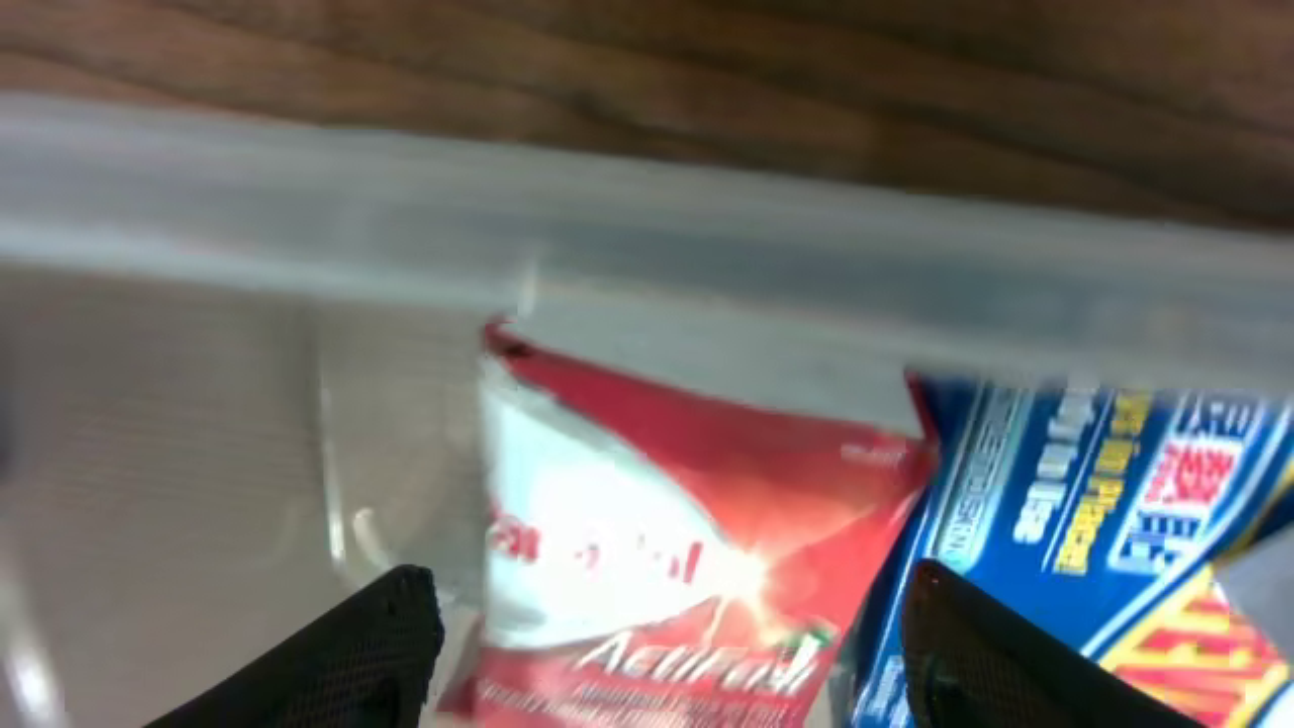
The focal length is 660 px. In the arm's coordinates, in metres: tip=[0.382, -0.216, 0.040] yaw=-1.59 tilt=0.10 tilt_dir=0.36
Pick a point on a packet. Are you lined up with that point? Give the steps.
Packet: at (698, 514)
Going straight down, the gripper lands at: (647, 574)
Gap right in the picture ≈ 0.008 m
Gap up in the picture ≈ 0.011 m
Picture right, in the arm's axes = (cos(yaw), sin(yaw)) = (cos(-1.59), sin(-1.59)) = (-0.019, -1.000)
Picture up, in the arm's axes = (-sin(yaw), cos(yaw)) = (1.000, -0.019)
Move = gap right × picture right + gap up × picture up = 0.008 × (-0.019, -1.000) + 0.011 × (1.000, -0.019) = (0.011, -0.008) m
Goal = tip + move = (0.382, -0.216) + (0.011, -0.008) = (0.393, -0.224) m
Length of the move = √(0.011² + (-0.008)²) = 0.014 m
Lined up (within 0.02 m)? 0.014 < 0.02, so yes
